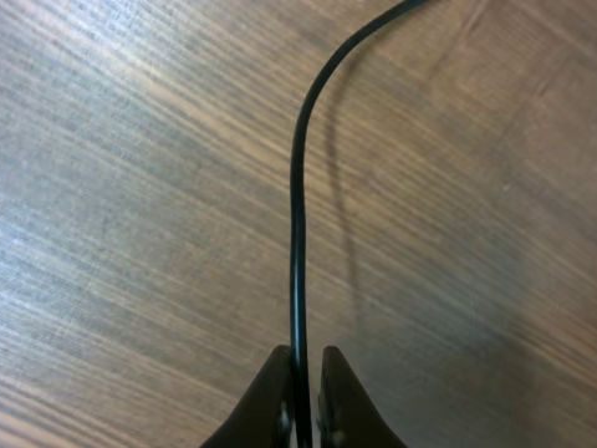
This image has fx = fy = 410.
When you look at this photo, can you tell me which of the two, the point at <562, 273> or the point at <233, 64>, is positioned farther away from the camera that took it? the point at <562, 273>
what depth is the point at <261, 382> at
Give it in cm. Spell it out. seven centimetres
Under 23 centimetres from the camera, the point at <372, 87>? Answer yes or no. yes
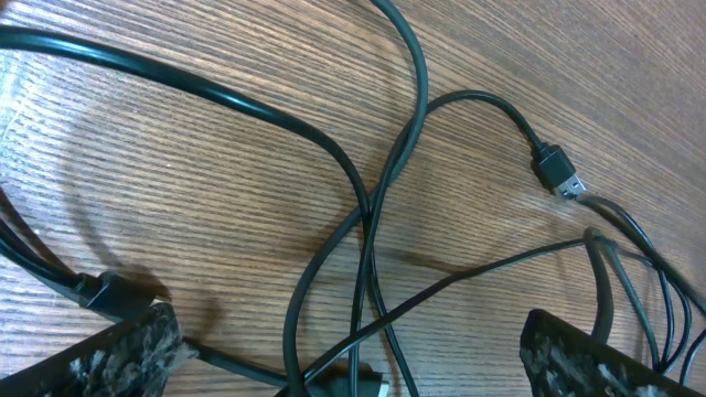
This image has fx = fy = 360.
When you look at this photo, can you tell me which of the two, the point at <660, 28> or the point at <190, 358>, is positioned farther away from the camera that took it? the point at <660, 28>
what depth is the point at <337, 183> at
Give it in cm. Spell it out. thirteen centimetres
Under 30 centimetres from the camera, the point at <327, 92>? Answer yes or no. yes
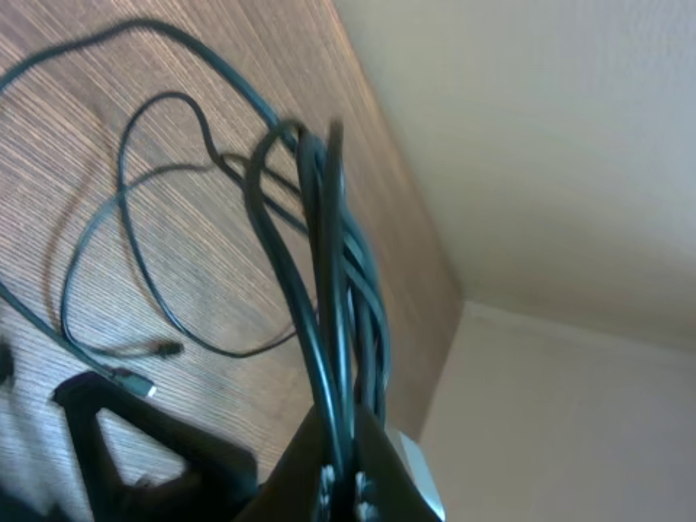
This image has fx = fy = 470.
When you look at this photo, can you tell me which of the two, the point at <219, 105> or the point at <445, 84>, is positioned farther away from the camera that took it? the point at <445, 84>
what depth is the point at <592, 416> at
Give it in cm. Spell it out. seventy-six centimetres
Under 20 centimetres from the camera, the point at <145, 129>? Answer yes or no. no
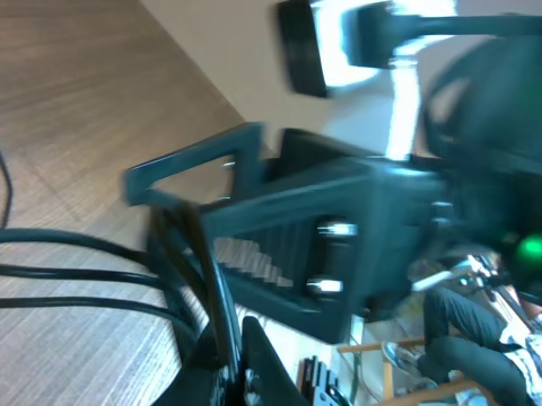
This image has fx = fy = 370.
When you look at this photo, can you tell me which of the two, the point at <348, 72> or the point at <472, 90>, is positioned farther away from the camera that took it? the point at <472, 90>
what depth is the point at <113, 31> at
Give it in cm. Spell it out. fifty-eight centimetres
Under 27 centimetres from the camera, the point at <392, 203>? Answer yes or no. yes
